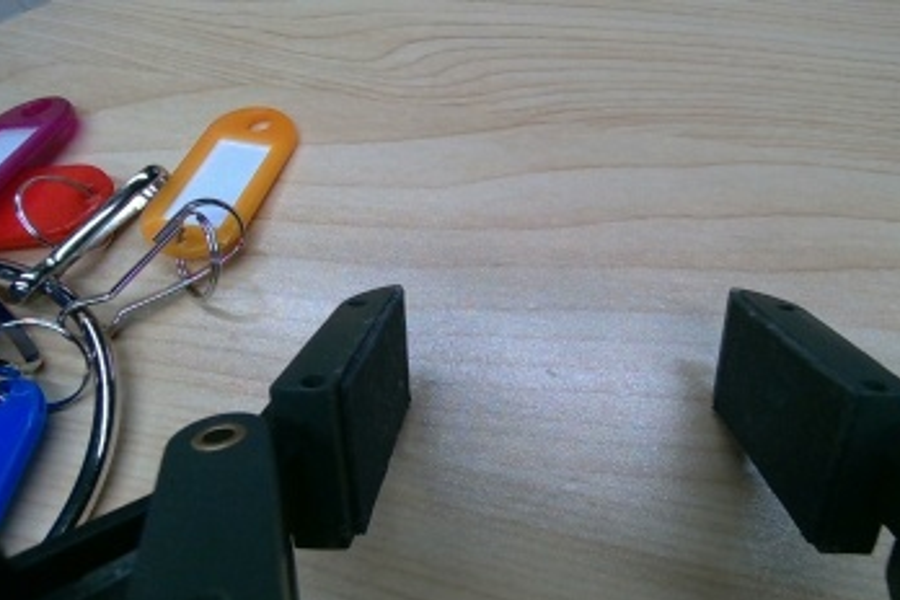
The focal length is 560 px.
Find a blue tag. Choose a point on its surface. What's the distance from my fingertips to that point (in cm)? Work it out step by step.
Where the fingertips would meet: pixel (560, 342), depth: about 11.2 cm
Blue tag: pixel (3, 420), depth: about 9.8 cm
Ahead = object depth - fingertip depth = 9.8 - 11.2 = -1.4 cm
Right of the fingertips: about -9.8 cm
Down from the fingertips: about 1.3 cm
Straight-line distance = sqrt(ahead^2 + right^2 + down^2) = sqrt((-1.4)^2 + (-9.8)^2 + 1.3^2) = 10.0 cm
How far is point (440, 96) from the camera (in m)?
0.147
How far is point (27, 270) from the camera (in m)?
0.111
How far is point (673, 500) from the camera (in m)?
0.099
